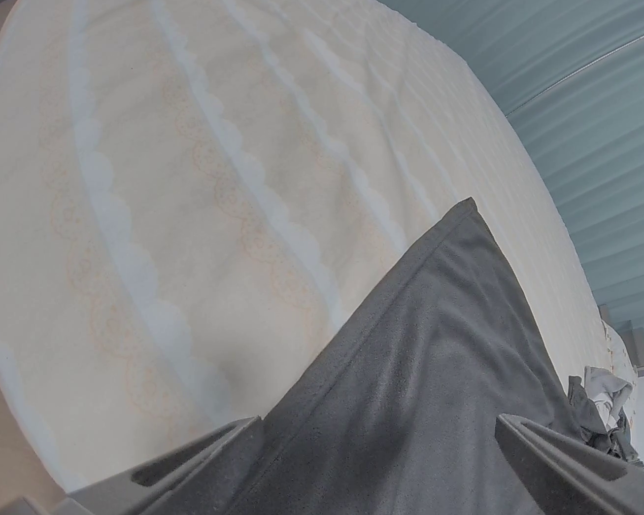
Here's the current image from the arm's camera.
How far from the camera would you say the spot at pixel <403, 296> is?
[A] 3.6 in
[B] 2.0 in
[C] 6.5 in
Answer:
C
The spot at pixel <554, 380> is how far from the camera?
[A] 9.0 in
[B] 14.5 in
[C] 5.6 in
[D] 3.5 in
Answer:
A
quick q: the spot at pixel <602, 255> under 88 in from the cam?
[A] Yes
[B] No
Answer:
A
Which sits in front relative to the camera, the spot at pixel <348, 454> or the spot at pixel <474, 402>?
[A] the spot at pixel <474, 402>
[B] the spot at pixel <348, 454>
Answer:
B
